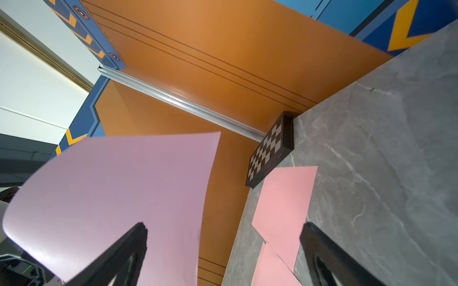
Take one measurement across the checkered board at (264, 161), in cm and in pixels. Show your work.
Real size ≈ 31.5 cm
Opposite edges: (247, 185), (292, 124)
Apparent size = √((292 − 247)² + (185 − 124)²) = 76 px
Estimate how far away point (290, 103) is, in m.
0.539
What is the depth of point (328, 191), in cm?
30.8
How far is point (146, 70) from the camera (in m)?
0.714
